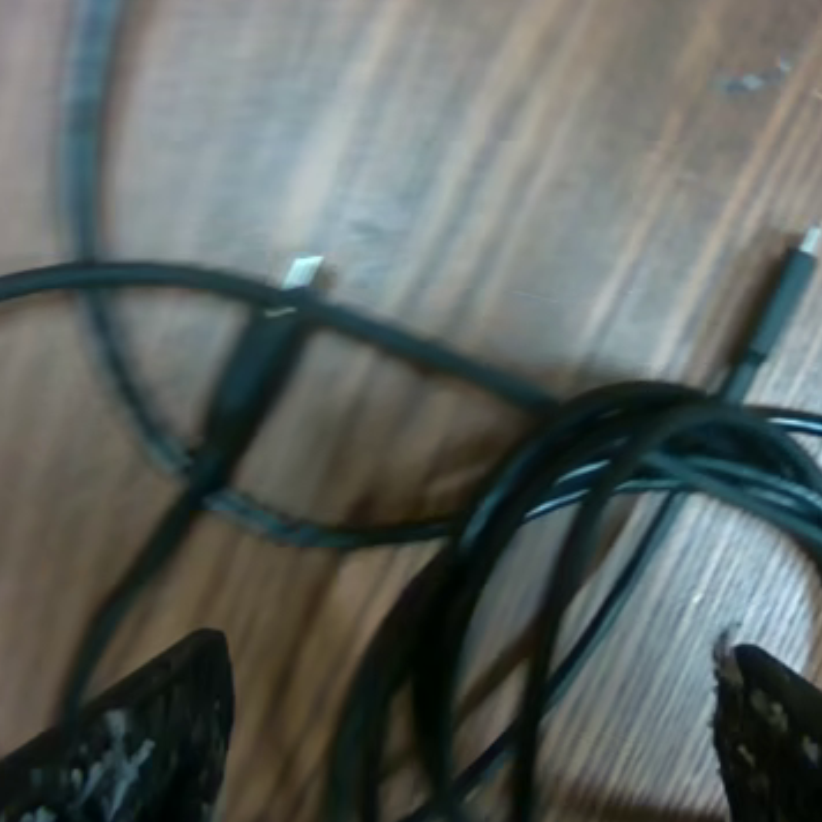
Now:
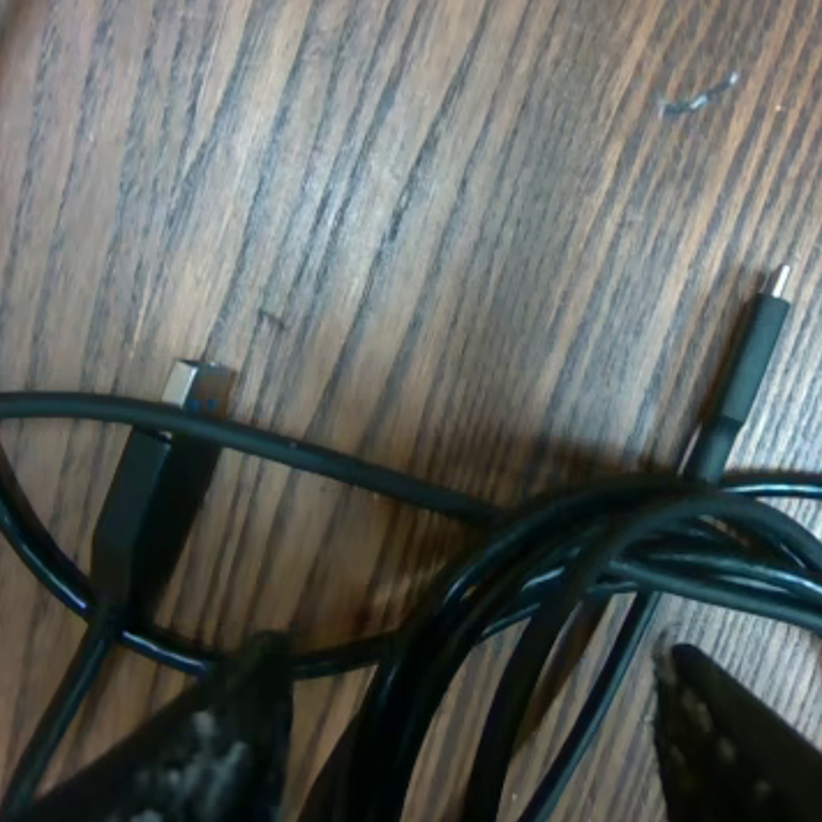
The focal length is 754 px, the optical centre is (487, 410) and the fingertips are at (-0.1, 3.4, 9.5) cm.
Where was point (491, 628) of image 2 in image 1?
[543, 507]
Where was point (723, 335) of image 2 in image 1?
[754, 286]
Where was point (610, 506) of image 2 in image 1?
[652, 407]
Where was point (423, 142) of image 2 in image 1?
[516, 92]
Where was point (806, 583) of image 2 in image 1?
[810, 497]
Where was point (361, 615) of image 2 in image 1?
[417, 500]
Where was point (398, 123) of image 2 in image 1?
[495, 73]
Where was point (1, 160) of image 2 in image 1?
[149, 64]
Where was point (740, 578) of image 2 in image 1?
[755, 488]
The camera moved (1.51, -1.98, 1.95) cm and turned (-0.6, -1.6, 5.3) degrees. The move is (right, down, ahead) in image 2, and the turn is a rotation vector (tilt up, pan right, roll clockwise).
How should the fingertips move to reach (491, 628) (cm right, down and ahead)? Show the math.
Match in image 1: (543, 507)
Lens distortion: small
With the camera's turn undone = (543, 507) rotated by (0.6, 1.6, -5.3) degrees = (572, 493)
Disparity in y = 493 - 628 = -135 px
Pixels from centre = 493 - 410 = 83 px
Depth = (focal length * move down - pixels from centre * move ahead) / disparity = (754 * (-1.98) - 83 * 1.95) / (-135) = (-1492.92 - 161.85) / (-135) = -1654.77 / (-135) = 12.3 cm
Right of the camera = (x - centre x) * depth / focal length = (491 - 487) * 12.3 / 754 = 0.1 cm
Down from the camera = (y - centre y) * depth / focal length = (628 - 410) * 12.3 / 754 = 3.6 cm
From the fingertips = (right, down, depth) - fingertips = (0.1, 3.6, 12.3) - (-0.1, 3.4, 9.5) = (0.2, 0.2, 2.8) cm
If I closed now, would that point be between the fingertips? no
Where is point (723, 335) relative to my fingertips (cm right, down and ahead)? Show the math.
Match in image 1: (754, 286)
Lens distortion: small
With the camera's turn undone = (754, 286) rotated by (0.6, 1.6, -5.3) degrees = (765, 251)
Disparity in y = 251 - 335 = -84 px
Pixels from centre = 251 - 410 = -159 px
Depth = (focal length * move down - pixels from centre * move ahead) / disparity = (754 * (-1.98) - (-159) * 1.95) / (-84) = (-1492.92 - (-310.05)) / (-84) = -1182.87 / (-84) = 14.1 cm
Right of the camera = (x - centre x) * depth / focal length = (723 - 487) * 14.1 / 754 = 4.4 cm
Down from the camera = (y - centre y) * depth / focal length = (335 - 410) * 14.1 / 754 = -1.4 cm
From the fingertips = (right, down, depth) - fingertips = (4.4, -1.4, 14.1) - (-0.1, 3.4, 9.5) = (4.5, -4.8, 4.6) cm
If I closed now, would that point be between the fingertips? no
